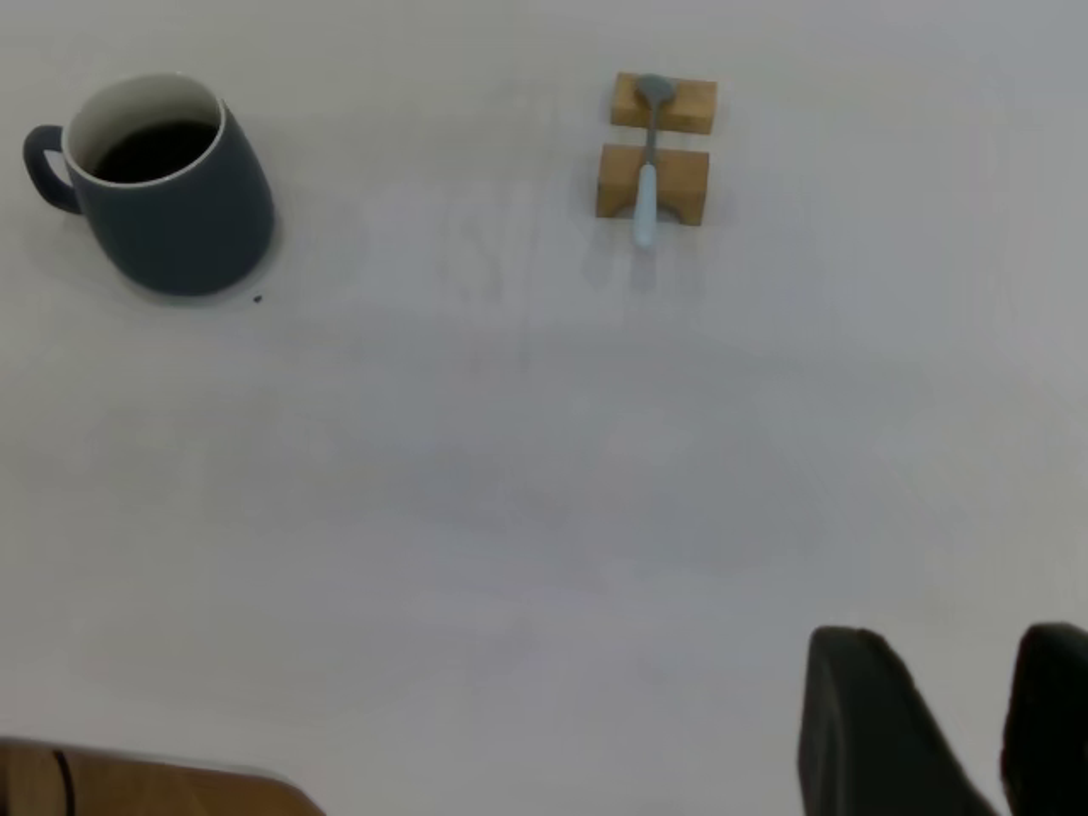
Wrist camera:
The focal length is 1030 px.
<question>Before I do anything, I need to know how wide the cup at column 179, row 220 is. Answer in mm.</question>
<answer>Roughly 89 mm.</answer>
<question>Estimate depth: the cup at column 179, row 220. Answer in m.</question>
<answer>Roughly 0.507 m.</answer>
